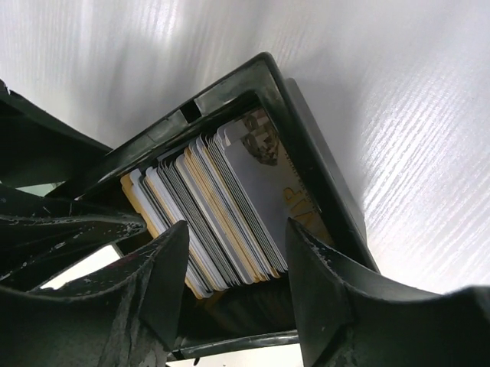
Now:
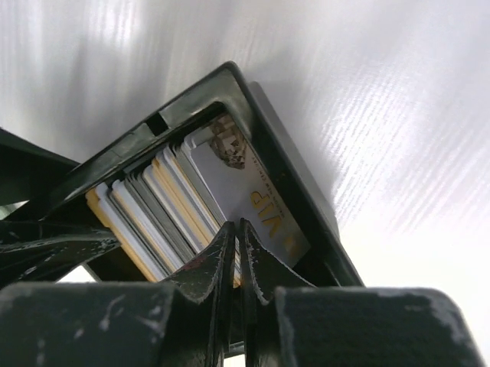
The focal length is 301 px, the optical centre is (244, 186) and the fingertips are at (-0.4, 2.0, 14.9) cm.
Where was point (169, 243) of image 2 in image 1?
[195, 231]
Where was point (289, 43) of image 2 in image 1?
[326, 43]
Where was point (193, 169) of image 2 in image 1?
[224, 161]
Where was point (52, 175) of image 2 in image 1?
[89, 158]
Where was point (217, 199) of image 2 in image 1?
[248, 193]
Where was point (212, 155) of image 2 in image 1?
[245, 152]
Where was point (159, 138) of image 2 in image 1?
[192, 125]
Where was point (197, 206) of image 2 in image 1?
[224, 197]
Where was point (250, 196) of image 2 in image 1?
[283, 192]
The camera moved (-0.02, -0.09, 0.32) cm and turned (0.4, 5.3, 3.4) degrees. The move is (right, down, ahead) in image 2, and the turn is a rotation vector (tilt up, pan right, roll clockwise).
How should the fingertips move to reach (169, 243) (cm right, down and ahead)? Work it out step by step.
In image 1: (195, 231)
Lens distortion: small
Without the rotation = (195, 231) rotated by (-0.4, -5.3, -3.4) degrees = (169, 238)
Disparity in y = 238 − 243 = -5 px, too small to triangulate
Estimated depth ≈ 16.4 cm
Right of the camera = (x − centre x) × depth / focal length = (169 − 244) × 16.4 / 301 = -4.1 cm
Down from the camera = (y − centre y) × depth / focal length = (243 − 186) × 16.4 / 301 = 3.1 cm
Offset = (right, down, depth) − fingertips = (-4.1, 3.1, 16.4) − (-0.4, 2.0, 14.9) = (-3.7, 1.1, 1.5) cm
Between the fingers? no
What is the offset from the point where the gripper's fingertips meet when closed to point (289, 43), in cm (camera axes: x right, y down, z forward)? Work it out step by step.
In image 1: (326, 43)
Lens distortion: small
Without the rotation = (326, 43) rotated by (-0.4, -5.3, -3.4) degrees = (288, 45)
Disparity in y = 45 − 43 = 2 px, too small to triangulate
Estimated depth ≈ 16.1 cm
Right of the camera = (x − centre x) × depth / focal length = (289 − 244) × 16.1 / 301 = 2.4 cm
Down from the camera = (y − centre y) × depth / focal length = (43 − 186) × 16.1 / 301 = -7.6 cm
Offset = (right, down, depth) − fingertips = (2.4, -7.6, 16.1) − (-0.4, 2.0, 14.9) = (2.8, -9.6, 1.2) cm
Between the fingers? no
